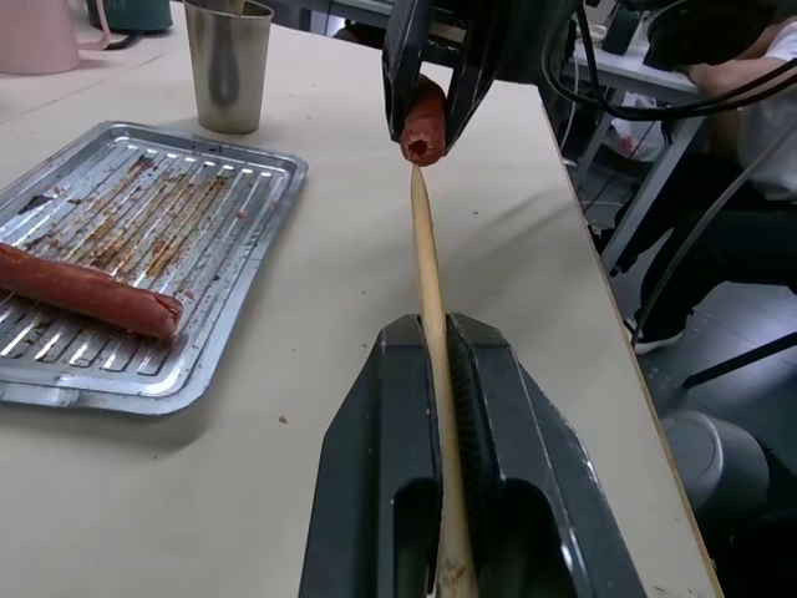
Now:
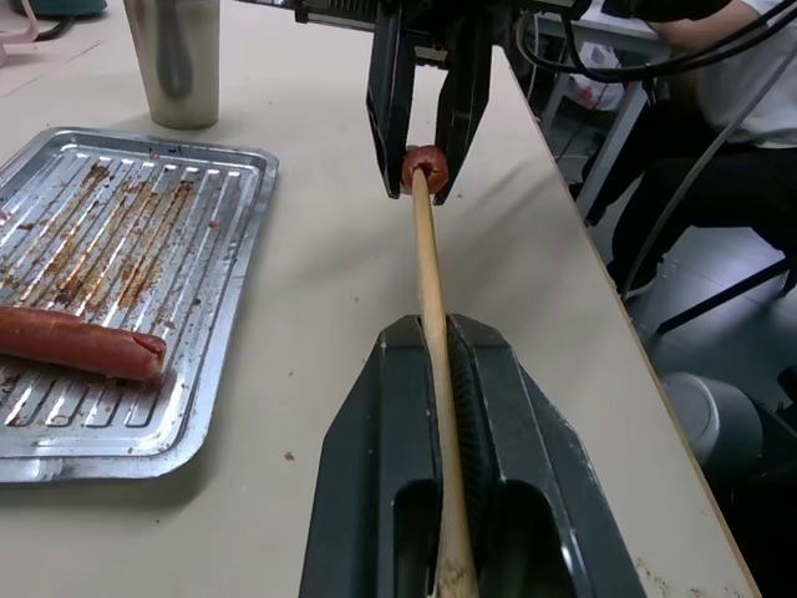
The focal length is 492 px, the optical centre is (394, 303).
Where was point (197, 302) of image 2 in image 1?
[216, 278]
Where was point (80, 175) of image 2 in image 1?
[128, 163]
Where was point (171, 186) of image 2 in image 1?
[207, 179]
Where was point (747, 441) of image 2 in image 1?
[752, 483]
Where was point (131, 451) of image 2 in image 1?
[139, 393]
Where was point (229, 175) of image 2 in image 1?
[262, 175]
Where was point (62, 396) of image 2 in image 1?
[86, 343]
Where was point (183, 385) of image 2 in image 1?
[194, 346]
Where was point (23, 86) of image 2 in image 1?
[90, 87]
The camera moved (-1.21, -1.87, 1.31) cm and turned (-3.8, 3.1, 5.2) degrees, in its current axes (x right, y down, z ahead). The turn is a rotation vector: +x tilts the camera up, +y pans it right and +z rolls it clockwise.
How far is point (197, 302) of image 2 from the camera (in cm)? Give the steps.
Match in image 1: (216, 278)
Lens distortion: small
Corrected for the turn = (216, 278) rotated by (3.8, -3.1, -5.2) degrees = (181, 262)
Parallax in y = 262 − 302 = -40 px
Pixels from centre = 262 − 303 = -41 px
Depth = (focal length × move down − pixels from centre × move ahead) / parallax = (492 × (-1.87) − (-41) × 1.31) / (-40) = (-920.04 − (-53.71)) / (-40) = -866.33 / (-40) = 21.7 cm
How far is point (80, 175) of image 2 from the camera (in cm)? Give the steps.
Match in image 1: (128, 163)
Lens distortion: small
Corrected for the turn = (128, 163) rotated by (3.8, -3.1, -5.2) degrees = (73, 149)
Parallax in y = 149 − 175 = -26 px
Pixels from centre = 149 − 303 = -154 px
Depth = (focal length × move down − pixels from centre × move ahead) / parallax = (492 × (-1.87) − (-154) × 1.31) / (-26) = (-920.04 − (-201.74)) / (-26) = -718.3 / (-26) = 27.6 cm
